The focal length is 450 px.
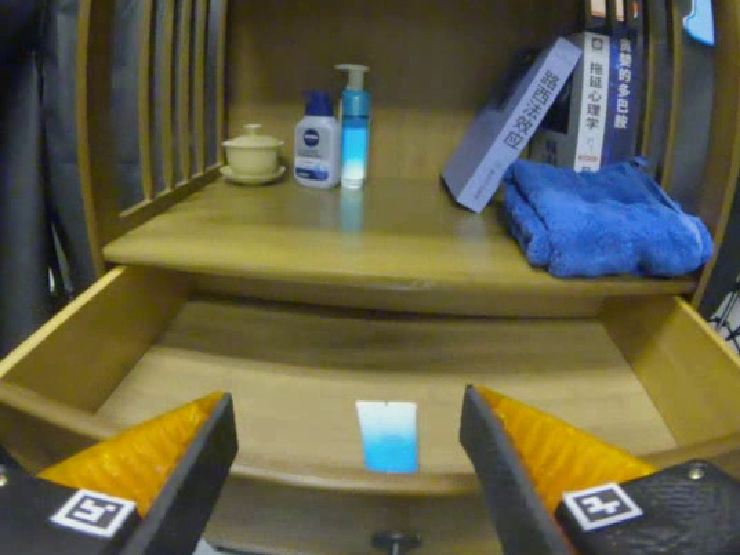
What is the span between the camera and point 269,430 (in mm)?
333

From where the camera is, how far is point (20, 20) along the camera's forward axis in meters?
0.45

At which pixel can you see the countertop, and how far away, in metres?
[343, 245], 0.395 metres

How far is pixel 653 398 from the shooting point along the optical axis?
0.36 m

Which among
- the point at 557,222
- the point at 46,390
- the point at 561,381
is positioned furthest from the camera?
the point at 561,381

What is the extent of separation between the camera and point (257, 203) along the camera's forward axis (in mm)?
501

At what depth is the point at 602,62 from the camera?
1.332 feet

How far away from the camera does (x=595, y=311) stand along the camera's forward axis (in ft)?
1.62

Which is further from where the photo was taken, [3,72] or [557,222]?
[3,72]

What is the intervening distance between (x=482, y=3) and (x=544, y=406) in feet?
1.97

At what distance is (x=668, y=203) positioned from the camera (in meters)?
0.35

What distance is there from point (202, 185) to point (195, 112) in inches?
4.35

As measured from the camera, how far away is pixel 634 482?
7.9 cm

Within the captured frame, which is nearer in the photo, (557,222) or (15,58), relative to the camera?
(557,222)

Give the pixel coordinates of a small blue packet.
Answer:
(387, 435)

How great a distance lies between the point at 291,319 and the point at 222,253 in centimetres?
14.8

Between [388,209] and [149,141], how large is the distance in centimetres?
27.3

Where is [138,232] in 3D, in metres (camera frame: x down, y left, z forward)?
(-0.044, 0.216, 0.383)

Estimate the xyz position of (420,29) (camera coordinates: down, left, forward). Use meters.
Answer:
(-0.398, -0.076, 0.546)

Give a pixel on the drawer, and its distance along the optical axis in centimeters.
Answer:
(343, 376), 40.3 centimeters
